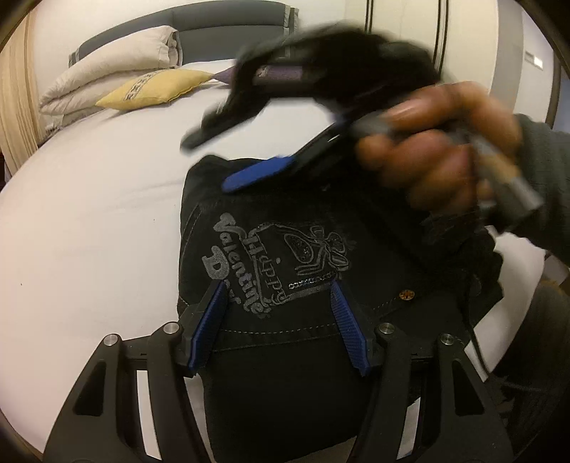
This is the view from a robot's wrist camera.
the point at (338,285) distance from lens: 11 centimeters
deeper object, the yellow cushion at pixel (157,87) vs the white bed sheet at pixel (89,213): the yellow cushion
foreground pick, the point at (258,58) vs the grey printed design at pixel (285,256): the point at (258,58)
camera depth of the point at (110,287): 15 centimeters
distance from the yellow cushion at pixel (157,87) to the grey printed design at pixel (285,256): 79 centimeters
the point at (314,83) distance from viewpoint: 9 centimeters
Distance (the white bed sheet at pixel (89,213), the point at (258,58)): 28 centimeters
